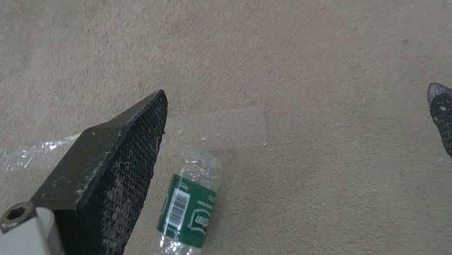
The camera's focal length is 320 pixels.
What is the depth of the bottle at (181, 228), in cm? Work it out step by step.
Physical size ≈ 5.8 cm
Edges: (158, 222), (204, 235)
Apparent size = √((204 − 158)² + (235 − 222)²) = 48 px
Depth = focal length × physical size / apparent size = 320 × 5.8 / 48 = 38.7 cm
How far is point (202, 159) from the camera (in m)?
0.414
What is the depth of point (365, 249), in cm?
34.7
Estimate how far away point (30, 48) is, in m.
0.607
